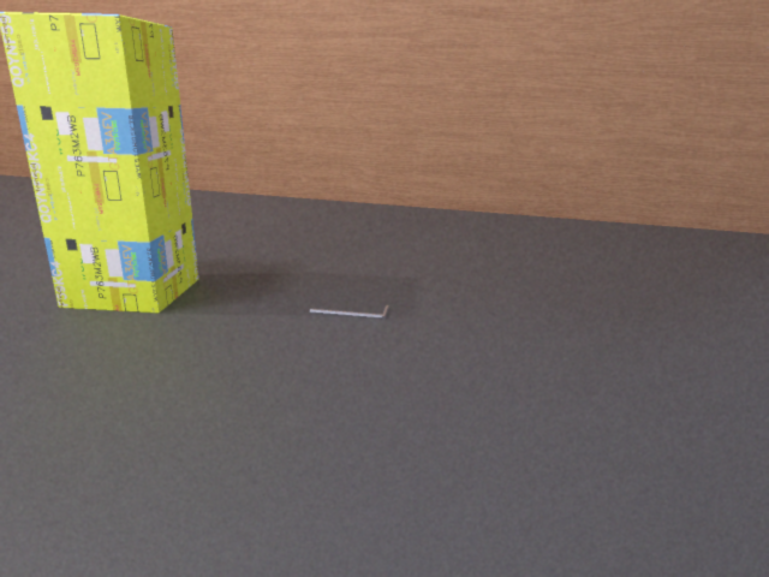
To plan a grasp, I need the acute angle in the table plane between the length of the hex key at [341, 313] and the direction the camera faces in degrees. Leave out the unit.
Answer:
82
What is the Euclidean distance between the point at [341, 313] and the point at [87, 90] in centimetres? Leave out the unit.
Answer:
24.7
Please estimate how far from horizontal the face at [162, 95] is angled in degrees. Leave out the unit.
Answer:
90
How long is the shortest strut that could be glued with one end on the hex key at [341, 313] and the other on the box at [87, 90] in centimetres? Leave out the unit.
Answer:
12.2
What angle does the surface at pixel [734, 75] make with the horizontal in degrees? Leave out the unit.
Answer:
90
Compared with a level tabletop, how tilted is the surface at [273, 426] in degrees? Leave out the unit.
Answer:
0
